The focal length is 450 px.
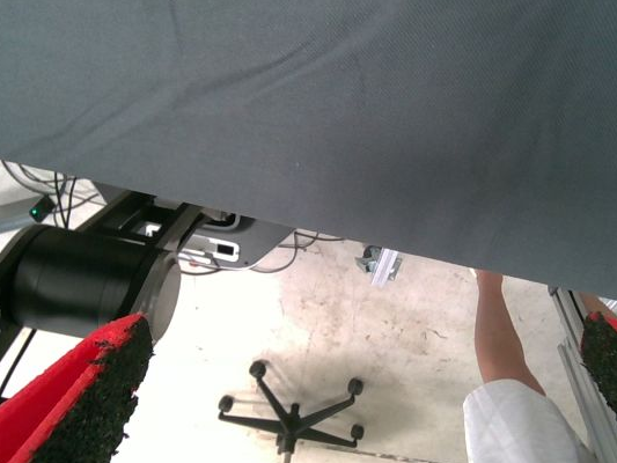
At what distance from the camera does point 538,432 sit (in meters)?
0.750

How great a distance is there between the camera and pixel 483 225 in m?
0.222

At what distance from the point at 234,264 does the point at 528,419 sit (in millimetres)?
676

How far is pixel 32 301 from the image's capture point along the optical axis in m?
0.489

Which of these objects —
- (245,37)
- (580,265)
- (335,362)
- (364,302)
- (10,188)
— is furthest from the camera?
(335,362)

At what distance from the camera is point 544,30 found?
0.163 metres

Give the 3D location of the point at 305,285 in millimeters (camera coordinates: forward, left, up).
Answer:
(1489, 10, -178)

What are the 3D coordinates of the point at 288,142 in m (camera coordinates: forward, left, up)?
(0.208, 0.009, 0.041)

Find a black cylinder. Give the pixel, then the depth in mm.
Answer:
(82, 280), 491 mm

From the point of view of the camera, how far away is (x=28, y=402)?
69 millimetres

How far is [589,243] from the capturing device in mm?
220

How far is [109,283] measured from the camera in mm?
493

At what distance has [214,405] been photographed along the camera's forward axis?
2040 millimetres

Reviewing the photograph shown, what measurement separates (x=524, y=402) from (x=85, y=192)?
1.135 metres

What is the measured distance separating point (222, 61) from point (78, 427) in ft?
0.509

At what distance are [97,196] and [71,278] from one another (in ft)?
2.541

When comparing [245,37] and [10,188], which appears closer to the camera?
[245,37]

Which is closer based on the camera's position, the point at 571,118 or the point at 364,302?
the point at 571,118
